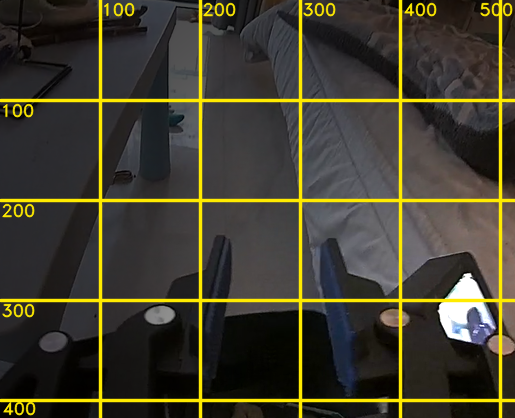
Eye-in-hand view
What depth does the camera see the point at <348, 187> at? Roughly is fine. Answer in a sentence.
The range from the camera to the point at <348, 187> is 0.51 m.
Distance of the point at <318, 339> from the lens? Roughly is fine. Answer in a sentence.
The point at <318, 339> has a depth from the camera of 0.45 m.
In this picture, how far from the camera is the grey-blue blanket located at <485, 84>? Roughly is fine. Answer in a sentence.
The image puts the grey-blue blanket located at <485, 84> at a depth of 0.44 m.
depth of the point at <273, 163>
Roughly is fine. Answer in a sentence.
Measured from the camera, the point at <273, 163> is 1.08 m away.
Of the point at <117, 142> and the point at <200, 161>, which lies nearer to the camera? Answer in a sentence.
Between the point at <200, 161> and the point at <117, 142>, the nearer to the camera turns out to be the point at <117, 142>.
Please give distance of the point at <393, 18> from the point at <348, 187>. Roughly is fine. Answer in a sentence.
The point at <393, 18> and the point at <348, 187> sit about 0.60 m from each other.
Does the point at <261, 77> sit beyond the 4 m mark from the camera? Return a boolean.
False
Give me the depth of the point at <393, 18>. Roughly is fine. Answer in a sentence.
From the lens, the point at <393, 18> is about 0.81 m away.
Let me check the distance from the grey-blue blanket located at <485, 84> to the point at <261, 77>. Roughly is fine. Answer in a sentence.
The real-world distance between the grey-blue blanket located at <485, 84> and the point at <261, 77> is approximately 1.14 m.
